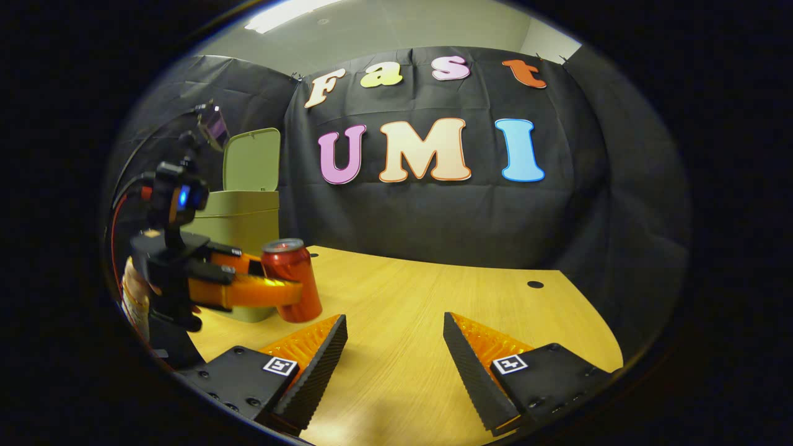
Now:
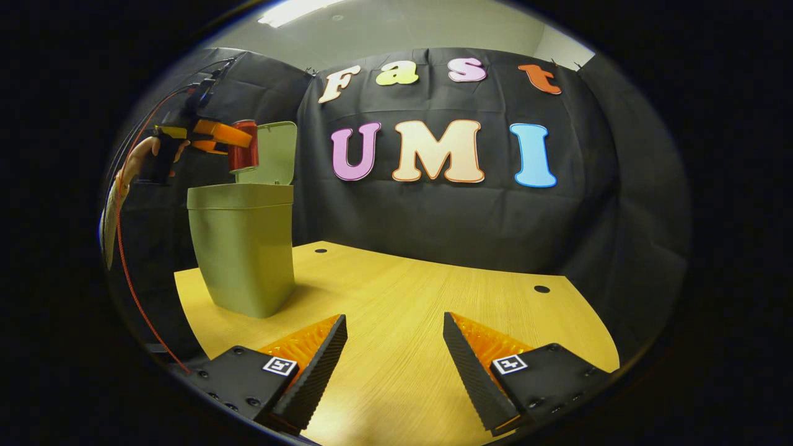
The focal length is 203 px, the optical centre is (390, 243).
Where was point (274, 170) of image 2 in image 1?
[260, 176]
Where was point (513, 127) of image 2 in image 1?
[498, 123]
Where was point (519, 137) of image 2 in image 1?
[505, 133]
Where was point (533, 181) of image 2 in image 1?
[521, 176]
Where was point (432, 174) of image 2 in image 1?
[419, 174]
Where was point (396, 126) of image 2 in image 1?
[382, 128]
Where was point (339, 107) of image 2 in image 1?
[325, 111]
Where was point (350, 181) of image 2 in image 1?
[338, 184]
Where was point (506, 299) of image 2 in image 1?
[498, 296]
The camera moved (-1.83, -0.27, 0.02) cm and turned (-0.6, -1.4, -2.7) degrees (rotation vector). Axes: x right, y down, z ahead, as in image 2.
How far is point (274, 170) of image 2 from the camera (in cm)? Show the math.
In image 1: (260, 176)
Lens distortion: too large to triangulate
Depth by eye ≈ 39.0 cm
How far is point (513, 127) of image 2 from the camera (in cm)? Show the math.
In image 1: (498, 123)
Lens distortion: too large to triangulate
Depth by eye ≈ 51.3 cm
